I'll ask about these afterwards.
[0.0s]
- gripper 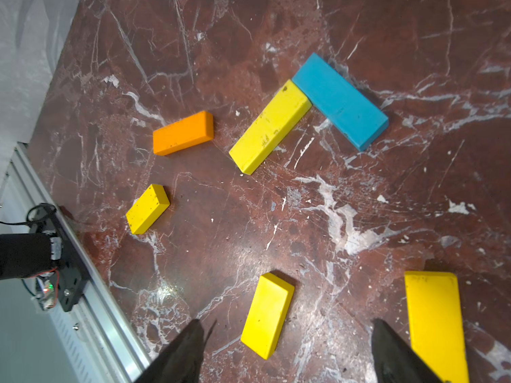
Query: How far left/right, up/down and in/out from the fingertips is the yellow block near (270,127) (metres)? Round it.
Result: Left: 0.02m, up: 0.05m, forward: 0.16m
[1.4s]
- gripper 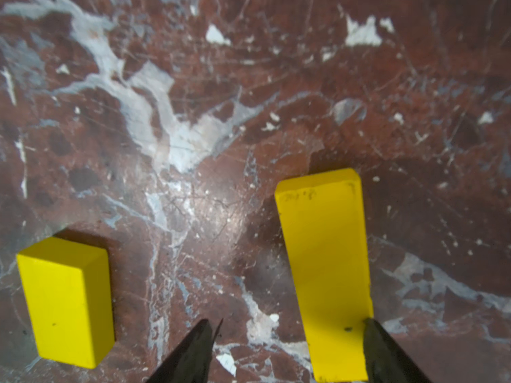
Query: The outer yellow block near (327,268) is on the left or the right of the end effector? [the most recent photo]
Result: Right
